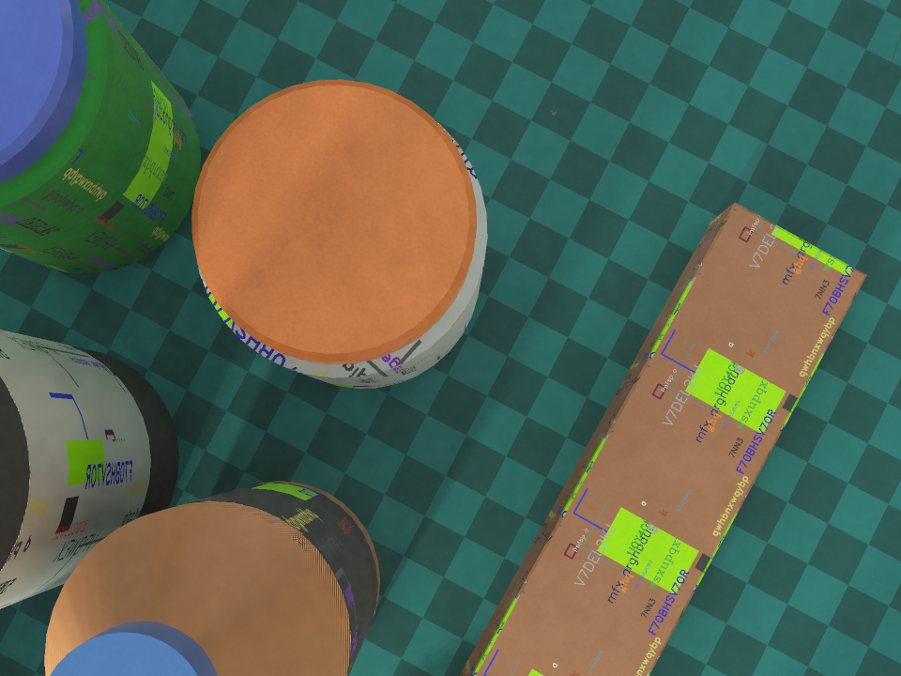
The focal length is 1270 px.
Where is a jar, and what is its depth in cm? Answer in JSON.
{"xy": [341, 233], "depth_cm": 31.5}
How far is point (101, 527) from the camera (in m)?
0.345
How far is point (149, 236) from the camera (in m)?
0.406
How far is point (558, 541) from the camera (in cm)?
38.5
